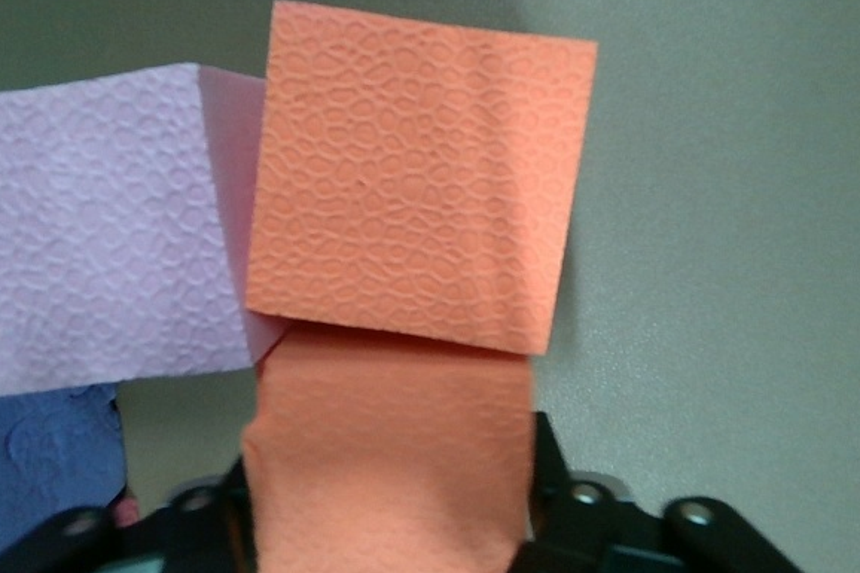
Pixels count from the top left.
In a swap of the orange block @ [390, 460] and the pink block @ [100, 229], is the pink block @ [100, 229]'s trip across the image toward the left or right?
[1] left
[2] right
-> [2]
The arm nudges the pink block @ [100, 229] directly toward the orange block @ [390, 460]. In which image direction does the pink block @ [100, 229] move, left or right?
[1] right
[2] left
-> [1]
